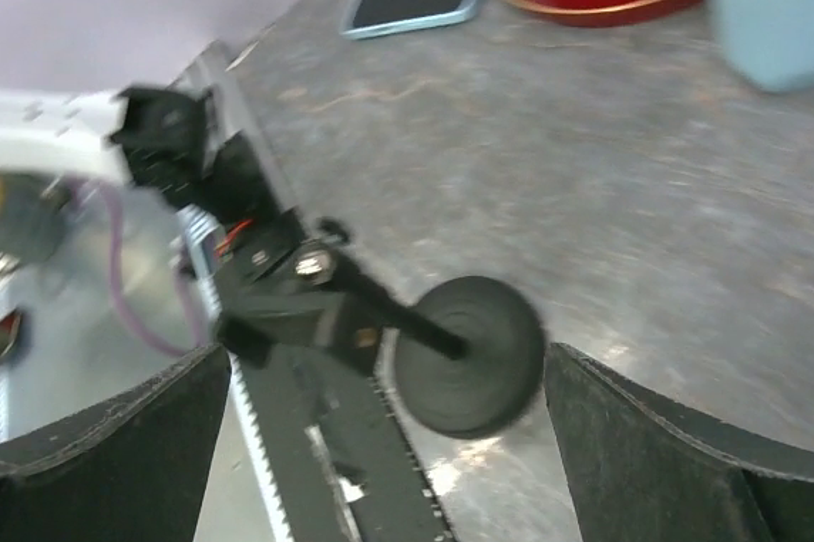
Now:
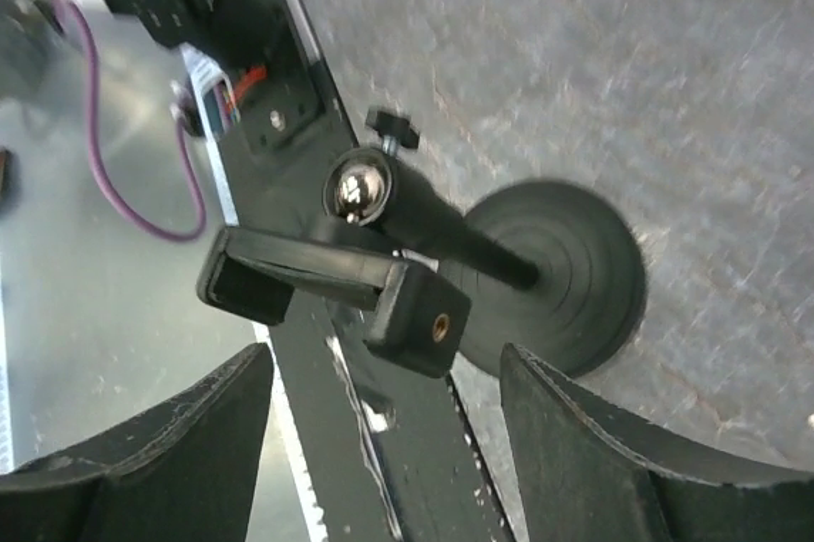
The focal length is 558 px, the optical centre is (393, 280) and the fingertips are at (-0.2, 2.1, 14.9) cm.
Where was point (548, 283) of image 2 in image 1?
[473, 351]
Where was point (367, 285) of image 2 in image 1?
[314, 310]
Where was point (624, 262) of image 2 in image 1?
[526, 327]
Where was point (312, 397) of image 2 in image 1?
[295, 481]
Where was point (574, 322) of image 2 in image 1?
[495, 379]
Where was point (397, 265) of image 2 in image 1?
[335, 295]
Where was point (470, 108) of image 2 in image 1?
[408, 234]
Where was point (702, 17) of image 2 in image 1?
[558, 156]
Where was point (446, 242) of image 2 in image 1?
[389, 314]
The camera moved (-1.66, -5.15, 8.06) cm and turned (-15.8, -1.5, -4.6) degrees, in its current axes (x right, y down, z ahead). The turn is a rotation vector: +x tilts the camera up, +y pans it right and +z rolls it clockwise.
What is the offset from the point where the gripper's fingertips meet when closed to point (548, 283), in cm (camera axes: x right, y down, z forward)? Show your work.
Match in image 1: (473, 351)
Lens distortion: small
With the camera's turn undone = (473, 351) rotated by (15.8, 1.5, 4.6) degrees = (488, 203)
Disparity in y = 203 - 283 = -80 px
Pixels from centre = 203 - 280 = -77 px
Depth = (focal length * move down - pixels from centre * move ahead) / disparity = (558 * (-5.15) - (-77) * 8.06) / (-80) = (-2873.7 - (-620.62)) / (-80) = -2253.08 / (-80) = 28.2 cm
Right of the camera = (x - centre x) * depth / focal length = (548 - 393) * 28.2 / 558 = 7.8 cm
Down from the camera = (y - centre y) * depth / focal length = (283 - 280) * 28.2 / 558 = 0.2 cm
Offset = (right, down, depth) - fingertips = (7.8, 0.2, 28.2) - (-0.2, 2.1, 14.9) = (8.0, -1.9, 13.3) cm
Would closing now pinch that exact spot? no
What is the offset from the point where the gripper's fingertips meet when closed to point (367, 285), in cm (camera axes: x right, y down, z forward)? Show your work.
Match in image 1: (314, 310)
Lens distortion: small
With the camera's turn undone = (314, 310) rotated by (15.8, 1.5, 4.6) degrees = (331, 148)
Disparity in y = 148 - 285 = -137 px
Pixels from centre = 148 - 280 = -132 px
Depth = (focal length * move down - pixels from centre * move ahead) / disparity = (558 * (-5.15) - (-132) * 8.06) / (-137) = (-2873.7 - (-1063.92)) / (-137) = -1809.78 / (-137) = 13.2 cm
Right of the camera = (x - centre x) * depth / focal length = (367 - 393) * 13.2 / 558 = -0.6 cm
Down from the camera = (y - centre y) * depth / focal length = (285 - 280) * 13.2 / 558 = 0.1 cm
Offset = (right, down, depth) - fingertips = (-0.6, 0.1, 13.2) - (-0.2, 2.1, 14.9) = (-0.4, -2.0, -1.7) cm
Would closing now pinch that exact spot? no
